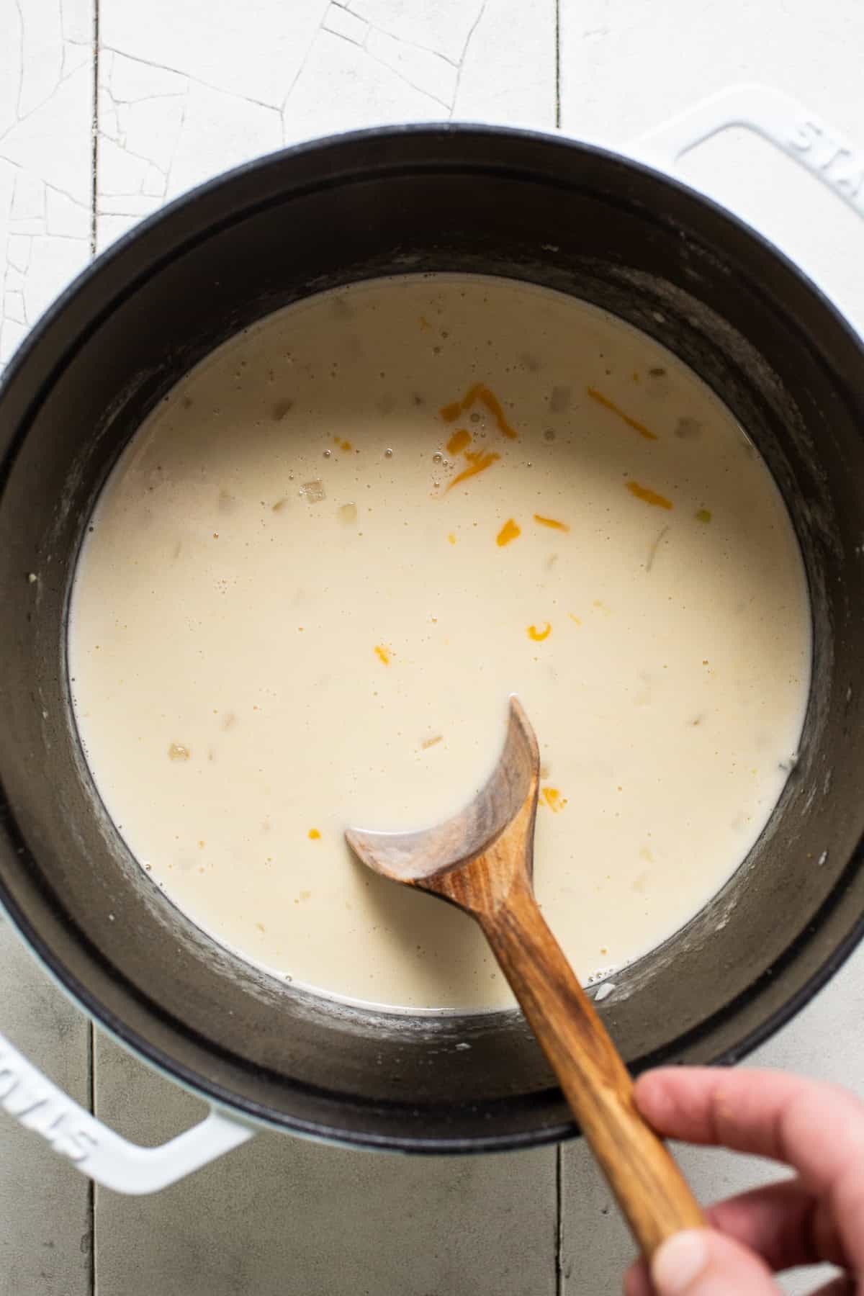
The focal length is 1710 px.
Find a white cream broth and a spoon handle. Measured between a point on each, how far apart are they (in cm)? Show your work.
White cream broth: pixel (426, 622), depth ~ 56.5 cm
Spoon handle: pixel (590, 1072), depth ~ 45.6 cm
Gap in the image plane ~ 12.9 cm
Depth gap = 56.5 - 45.6 = 10.9 cm
Total distance = sqrt(gap in the image plane**2 + depth gap**2) = sqrt(12.9**2 + 10.9**2) = 16.9 cm
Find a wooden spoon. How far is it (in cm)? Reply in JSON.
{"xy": [541, 973], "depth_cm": 48.5}
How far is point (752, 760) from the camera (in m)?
0.575
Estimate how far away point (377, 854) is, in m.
0.554
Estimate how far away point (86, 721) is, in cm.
57.1
